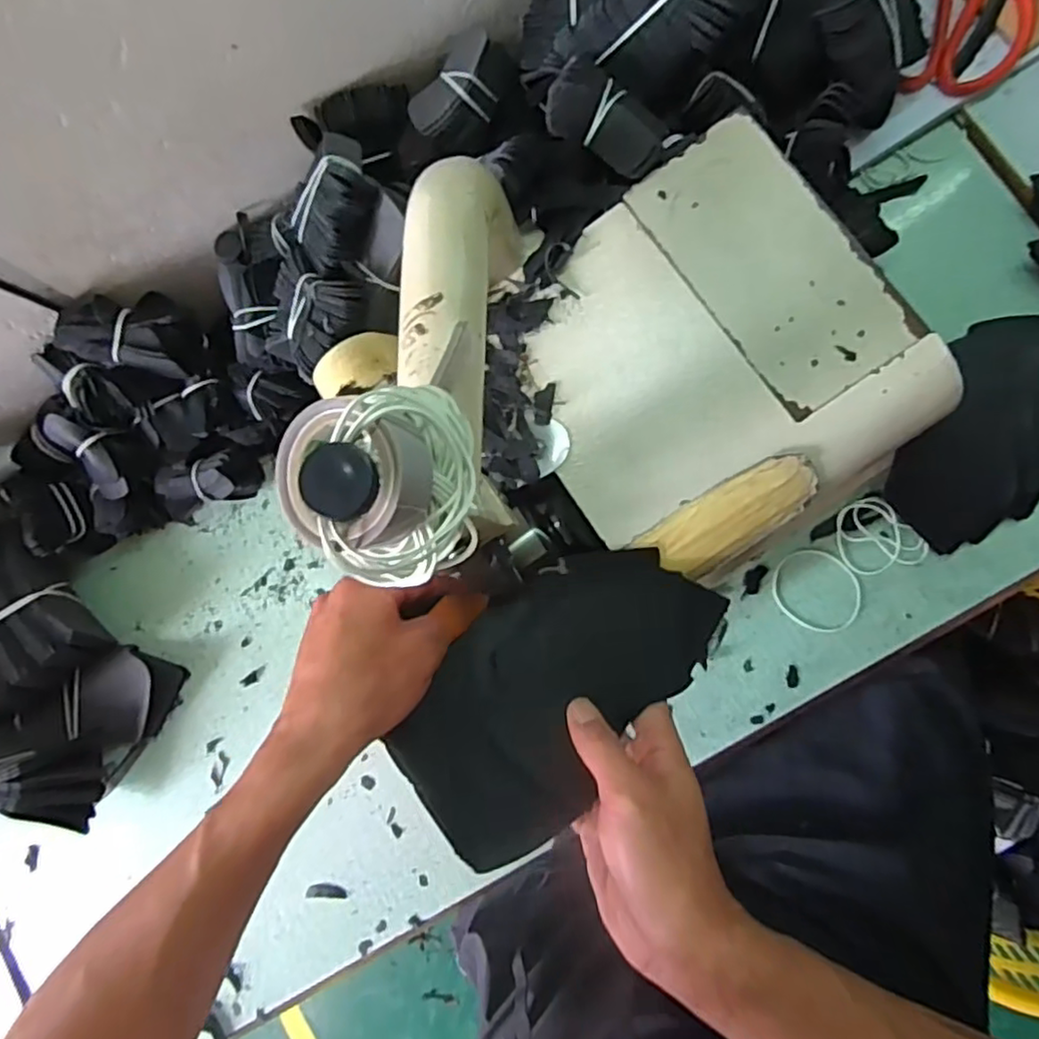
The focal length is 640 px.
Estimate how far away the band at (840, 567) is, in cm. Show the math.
Edges: (770, 592), (863, 593)
Actual size ~ 7.2 cm
Size in pixels = sqrt((863 - 770)**2 + (593 - 592)**2) = 93 px
Distance from the camera = focal length * actual size / size in pixels = 640 * 7.2 / 93 = 49.5 cm
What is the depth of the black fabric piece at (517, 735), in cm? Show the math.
Edges: (656, 558), (437, 827)
Actual size ~ 19.7 cm
Size in pixels = sqrt((656 - 437)**2 + (827 - 558)**2) = 347 px
Distance from the camera = focal length * actual size / size in pixels = 640 * 19.7 / 347 = 36.3 cm
